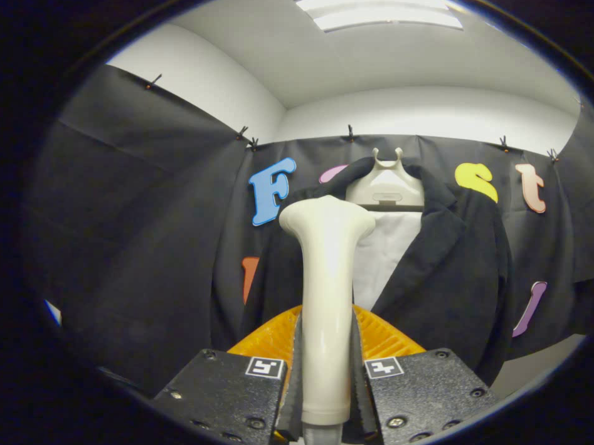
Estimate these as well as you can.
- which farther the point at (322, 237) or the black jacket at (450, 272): the black jacket at (450, 272)
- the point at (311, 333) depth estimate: 9.6 cm
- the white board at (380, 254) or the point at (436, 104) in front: the white board at (380, 254)
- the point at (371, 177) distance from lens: 32.6 cm
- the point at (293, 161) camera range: 92.2 cm
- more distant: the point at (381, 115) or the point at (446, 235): the point at (381, 115)
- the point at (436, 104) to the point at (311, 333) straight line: 156.2 cm
